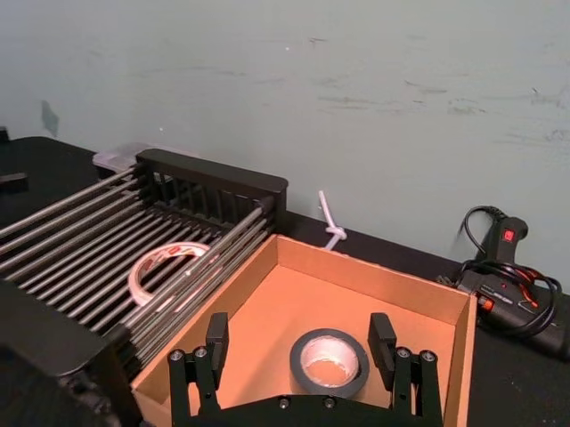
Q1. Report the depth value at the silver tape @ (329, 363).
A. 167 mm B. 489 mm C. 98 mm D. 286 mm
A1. D. 286 mm

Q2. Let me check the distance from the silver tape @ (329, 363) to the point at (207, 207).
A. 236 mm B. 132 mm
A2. A. 236 mm

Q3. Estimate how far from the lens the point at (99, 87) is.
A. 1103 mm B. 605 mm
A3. B. 605 mm

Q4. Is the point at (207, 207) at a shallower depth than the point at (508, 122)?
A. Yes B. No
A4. B. No

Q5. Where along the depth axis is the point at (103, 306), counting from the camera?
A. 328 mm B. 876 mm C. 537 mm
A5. A. 328 mm

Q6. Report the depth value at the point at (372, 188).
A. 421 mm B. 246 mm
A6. A. 421 mm

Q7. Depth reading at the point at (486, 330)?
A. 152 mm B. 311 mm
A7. B. 311 mm

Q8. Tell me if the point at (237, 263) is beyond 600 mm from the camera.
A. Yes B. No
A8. B. No

